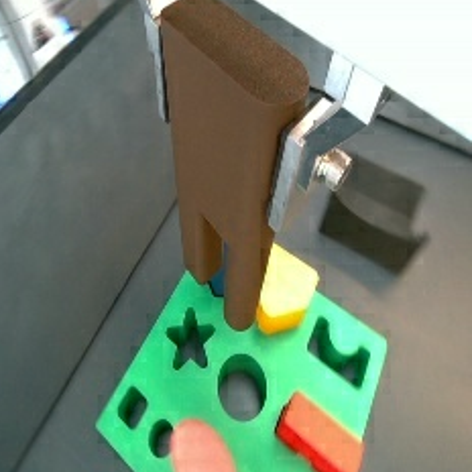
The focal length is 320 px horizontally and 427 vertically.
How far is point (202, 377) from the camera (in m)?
0.344
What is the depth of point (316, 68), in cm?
59.9
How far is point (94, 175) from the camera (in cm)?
42.5
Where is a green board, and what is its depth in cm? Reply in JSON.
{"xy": [334, 357], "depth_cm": 36.3}
